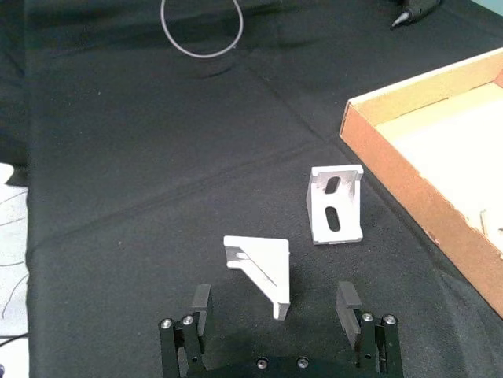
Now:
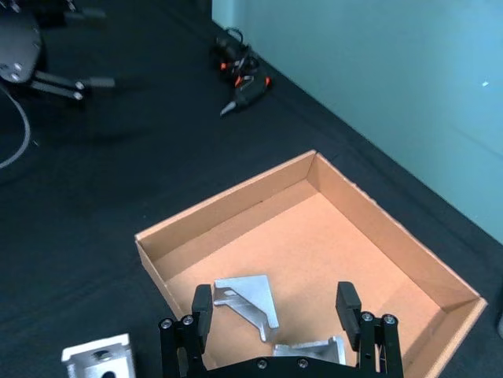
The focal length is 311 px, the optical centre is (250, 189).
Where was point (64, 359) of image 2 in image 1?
[313, 174]
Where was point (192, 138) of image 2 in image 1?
[367, 46]
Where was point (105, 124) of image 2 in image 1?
[285, 33]
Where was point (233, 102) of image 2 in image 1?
[406, 13]
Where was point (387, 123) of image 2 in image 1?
out of view
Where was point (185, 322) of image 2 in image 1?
on the gripper
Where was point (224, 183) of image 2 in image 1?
hidden
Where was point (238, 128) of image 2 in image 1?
[411, 39]
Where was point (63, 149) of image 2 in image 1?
[255, 51]
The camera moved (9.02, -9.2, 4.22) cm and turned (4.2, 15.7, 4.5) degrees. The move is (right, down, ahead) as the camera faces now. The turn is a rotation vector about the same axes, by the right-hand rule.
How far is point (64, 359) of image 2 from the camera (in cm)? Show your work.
In image 1: (313, 174)
Lens distortion: small
With the camera's turn undone = (313, 174) rotated by (-4.2, -15.7, -4.5) degrees = (226, 196)
Shift in y = 196 - 359 = -163 px
Pixels from centre = 196 - 189 = 7 px
Depth = (focal length · move down - pixels from centre · move ahead) / shift = (311 · (-9.2) - 7 · 4.22) / (-163) = (-2861.2 - 29.54) / (-163) = -2890.74 / (-163) = 17.7 cm
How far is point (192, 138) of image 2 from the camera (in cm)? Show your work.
In image 1: (367, 46)
Lens distortion: small
With the camera's turn undone = (367, 46) rotated by (-4.2, -15.7, -4.5) degrees = (265, 75)
Shift in x = 265 - 192 = 73 px
Pixels from centre = 265 - 250 = 15 px
Depth = (focal length · move right - pixels from centre · move ahead) / shift = (311 · 9.02 - 15 · 4.22) / 73 = (2805.22 - 63.3) / 73 = 2741.92 / 73 = 37.6 cm
